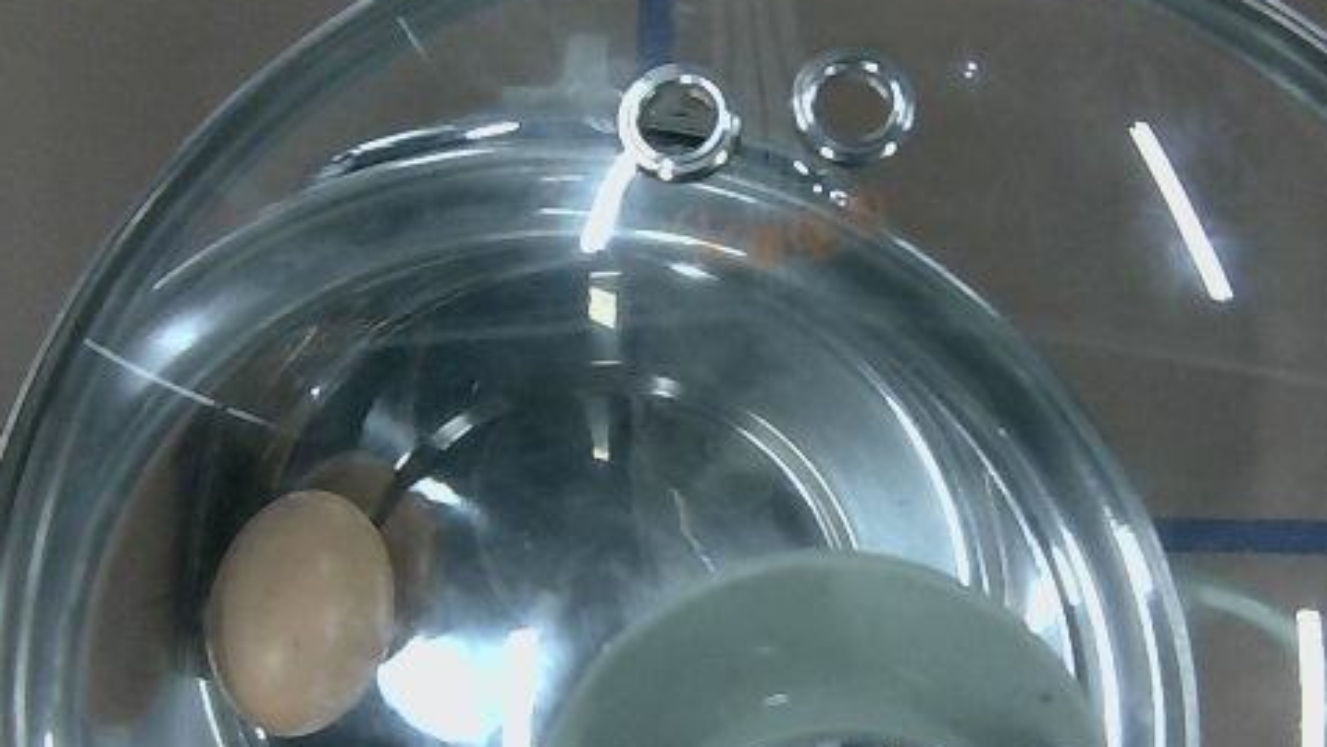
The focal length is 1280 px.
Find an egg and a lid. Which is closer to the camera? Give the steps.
Egg: at (301, 601), depth ≈ 23.7 cm
Lid: at (998, 248), depth ≈ 35.5 cm
Comparison: 23.7 < 35.5
Closer: egg
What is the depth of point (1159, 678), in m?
0.26
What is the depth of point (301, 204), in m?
0.21
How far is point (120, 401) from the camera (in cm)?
20.2
